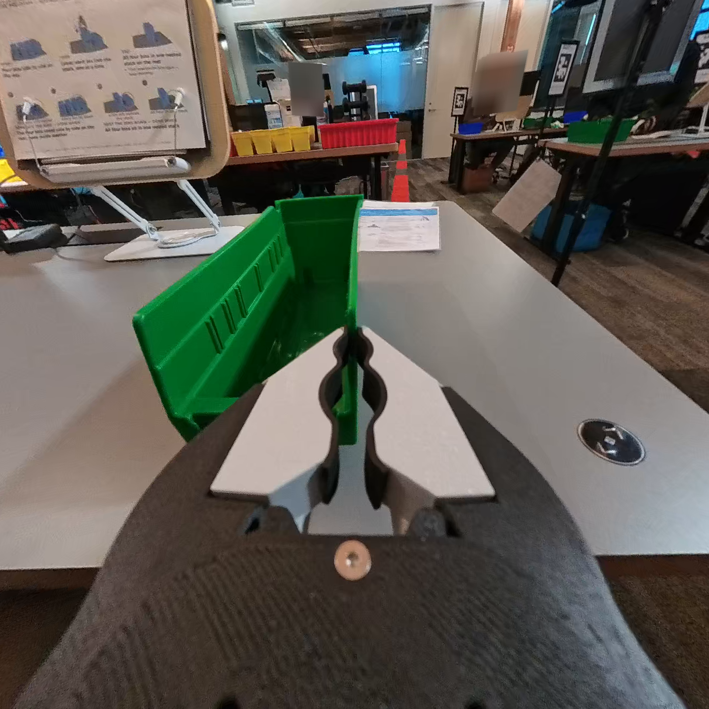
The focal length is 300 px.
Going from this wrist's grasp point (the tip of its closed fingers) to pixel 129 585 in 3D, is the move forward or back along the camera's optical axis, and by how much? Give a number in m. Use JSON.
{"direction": "back", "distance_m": 0.103}

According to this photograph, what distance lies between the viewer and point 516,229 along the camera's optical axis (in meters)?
2.405

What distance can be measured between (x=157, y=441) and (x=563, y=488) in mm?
265

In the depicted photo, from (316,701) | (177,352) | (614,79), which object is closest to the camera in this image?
(316,701)

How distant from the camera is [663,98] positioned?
6.307ft

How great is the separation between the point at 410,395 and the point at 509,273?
37.4cm

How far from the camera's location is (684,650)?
607 mm

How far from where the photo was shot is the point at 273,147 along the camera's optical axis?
1626 millimetres

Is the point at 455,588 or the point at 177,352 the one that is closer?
the point at 455,588

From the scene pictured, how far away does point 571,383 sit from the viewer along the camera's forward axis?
231mm

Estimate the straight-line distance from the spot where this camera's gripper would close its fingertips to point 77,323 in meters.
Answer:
0.396

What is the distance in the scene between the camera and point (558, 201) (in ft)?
6.743

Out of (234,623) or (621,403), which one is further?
(621,403)

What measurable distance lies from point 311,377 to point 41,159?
0.632m

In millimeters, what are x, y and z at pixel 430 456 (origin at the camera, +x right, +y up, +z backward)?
(18, -25, -72)

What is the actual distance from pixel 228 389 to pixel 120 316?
0.277 metres

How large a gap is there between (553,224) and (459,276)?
230.9cm

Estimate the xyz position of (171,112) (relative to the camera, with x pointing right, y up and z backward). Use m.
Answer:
(-0.256, 0.339, -0.417)

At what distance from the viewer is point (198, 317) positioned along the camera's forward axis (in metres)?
0.175

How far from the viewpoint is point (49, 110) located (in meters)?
0.421

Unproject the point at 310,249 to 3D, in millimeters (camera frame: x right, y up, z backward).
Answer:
(-54, 130, -370)

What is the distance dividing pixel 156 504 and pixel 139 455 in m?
0.185

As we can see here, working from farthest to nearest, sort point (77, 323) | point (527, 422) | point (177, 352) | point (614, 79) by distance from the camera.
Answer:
point (614, 79), point (77, 323), point (527, 422), point (177, 352)

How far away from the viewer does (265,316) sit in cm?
26.2

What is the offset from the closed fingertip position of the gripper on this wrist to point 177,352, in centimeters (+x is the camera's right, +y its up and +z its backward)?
(-9.1, -1.3, -0.1)

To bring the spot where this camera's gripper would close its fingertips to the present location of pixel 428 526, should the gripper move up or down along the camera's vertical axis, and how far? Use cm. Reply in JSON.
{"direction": "down", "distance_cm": 4.8}

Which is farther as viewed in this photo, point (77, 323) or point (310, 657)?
point (77, 323)
